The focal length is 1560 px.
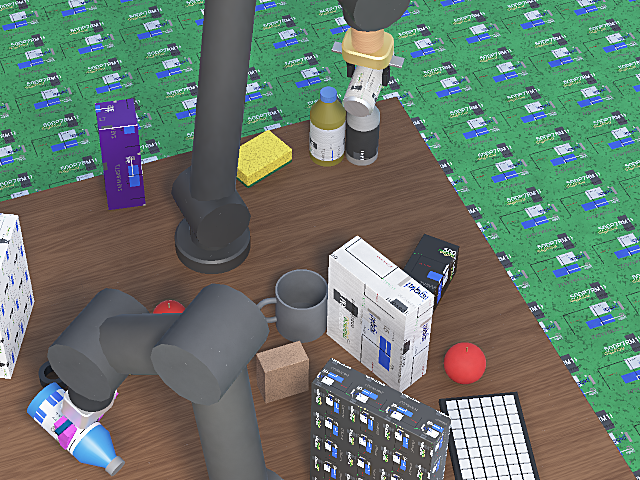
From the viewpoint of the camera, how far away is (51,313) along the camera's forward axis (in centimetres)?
267.1

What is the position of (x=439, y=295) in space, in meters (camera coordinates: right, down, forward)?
(0.205, 0.095, 2.681)

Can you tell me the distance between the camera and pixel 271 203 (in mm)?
2850

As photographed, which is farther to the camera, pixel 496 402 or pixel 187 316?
pixel 496 402

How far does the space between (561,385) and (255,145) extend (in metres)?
0.74

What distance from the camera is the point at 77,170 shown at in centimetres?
410.2

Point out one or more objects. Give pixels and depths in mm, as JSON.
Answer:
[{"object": "sponge", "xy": [262, 158], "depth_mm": 2879}]

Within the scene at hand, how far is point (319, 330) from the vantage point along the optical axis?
263.1cm

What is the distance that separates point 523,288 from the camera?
3.86 metres

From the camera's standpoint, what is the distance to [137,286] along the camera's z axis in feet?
8.90

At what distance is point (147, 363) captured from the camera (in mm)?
2073

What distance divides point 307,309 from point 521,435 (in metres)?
0.40

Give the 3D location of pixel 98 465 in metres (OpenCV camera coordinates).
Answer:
(-0.339, 0.345, 2.392)

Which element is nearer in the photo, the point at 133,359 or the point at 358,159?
the point at 133,359

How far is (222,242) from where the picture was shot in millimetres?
2691

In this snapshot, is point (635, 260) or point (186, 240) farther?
point (635, 260)

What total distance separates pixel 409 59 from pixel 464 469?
7.024 ft

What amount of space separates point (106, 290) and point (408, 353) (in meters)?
0.55
